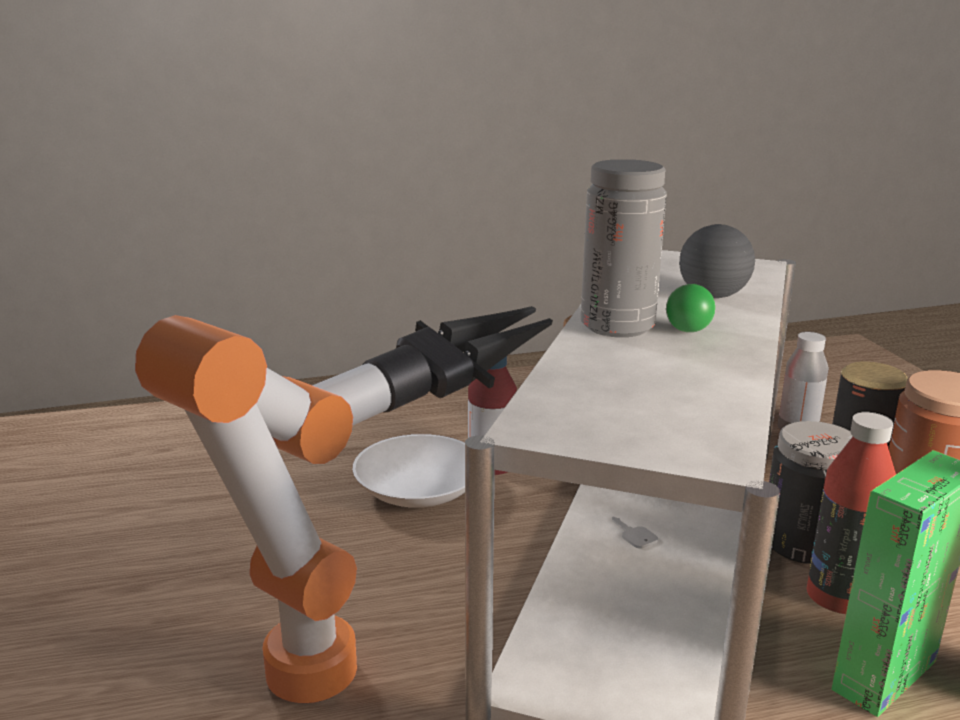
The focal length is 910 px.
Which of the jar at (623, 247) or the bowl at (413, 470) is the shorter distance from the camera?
The nearer one is the jar.
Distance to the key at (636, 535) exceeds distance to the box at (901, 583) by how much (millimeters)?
I'd say 223 mm.
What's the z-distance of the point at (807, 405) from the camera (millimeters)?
About 1060 mm from the camera.
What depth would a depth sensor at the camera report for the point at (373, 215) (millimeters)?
About 3185 mm from the camera.
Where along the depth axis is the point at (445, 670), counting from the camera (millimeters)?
Depth: 708 mm.
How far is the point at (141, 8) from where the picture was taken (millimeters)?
It's roughly 2736 mm from the lens.
